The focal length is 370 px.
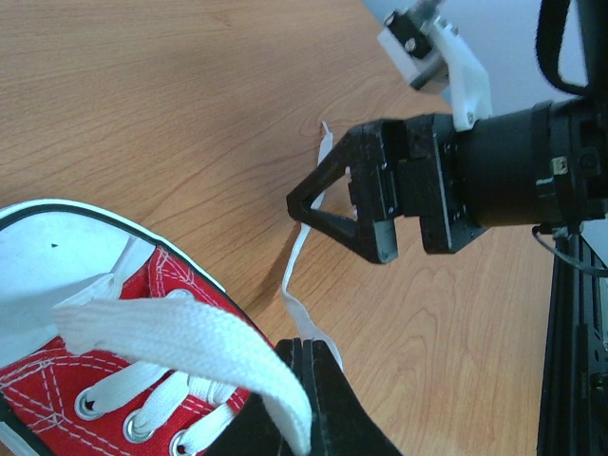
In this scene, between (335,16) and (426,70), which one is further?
(335,16)

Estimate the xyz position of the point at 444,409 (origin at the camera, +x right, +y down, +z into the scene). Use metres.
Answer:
(0.101, 0.126, 0.258)

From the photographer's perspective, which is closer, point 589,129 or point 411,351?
point 589,129

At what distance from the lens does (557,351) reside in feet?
1.270

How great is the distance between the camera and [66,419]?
110mm

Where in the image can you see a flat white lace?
(190, 332)

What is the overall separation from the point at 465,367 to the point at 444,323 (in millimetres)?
36

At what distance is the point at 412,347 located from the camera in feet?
0.883

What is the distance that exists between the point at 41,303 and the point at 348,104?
0.329m

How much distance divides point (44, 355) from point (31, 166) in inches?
4.29

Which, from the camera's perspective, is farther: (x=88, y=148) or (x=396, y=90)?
(x=396, y=90)

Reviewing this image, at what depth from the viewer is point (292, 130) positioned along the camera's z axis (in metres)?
0.306

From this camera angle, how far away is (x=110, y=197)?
0.637 feet

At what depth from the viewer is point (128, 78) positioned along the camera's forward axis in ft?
0.774

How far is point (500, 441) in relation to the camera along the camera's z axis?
0.276 meters

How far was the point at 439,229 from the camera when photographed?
166 mm

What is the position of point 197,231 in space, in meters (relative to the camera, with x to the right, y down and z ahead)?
(-0.059, 0.001, 0.213)

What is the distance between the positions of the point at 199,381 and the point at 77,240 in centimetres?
6.7
